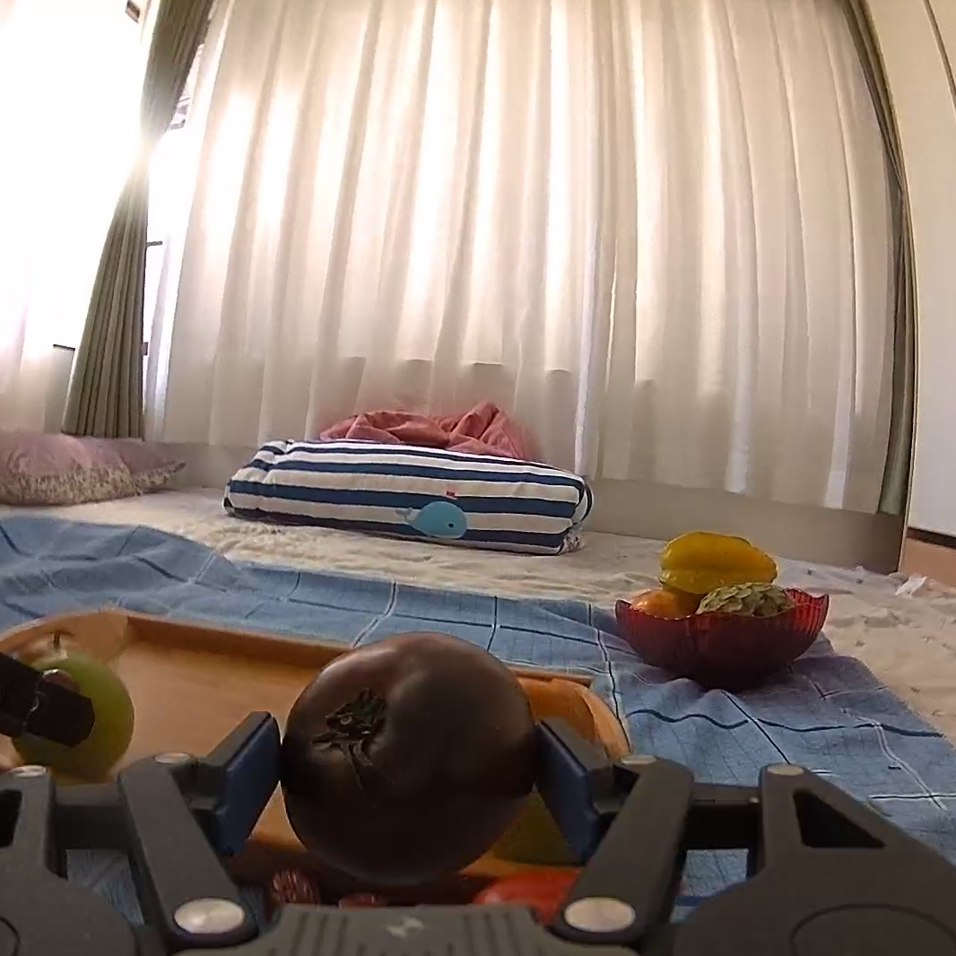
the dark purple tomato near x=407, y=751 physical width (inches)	2.0
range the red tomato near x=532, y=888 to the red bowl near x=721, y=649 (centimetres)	40.3
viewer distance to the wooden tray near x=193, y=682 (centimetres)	41.6
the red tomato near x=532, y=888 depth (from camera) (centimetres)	19.7
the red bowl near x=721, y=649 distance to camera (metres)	0.527
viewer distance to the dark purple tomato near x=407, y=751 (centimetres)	12.0
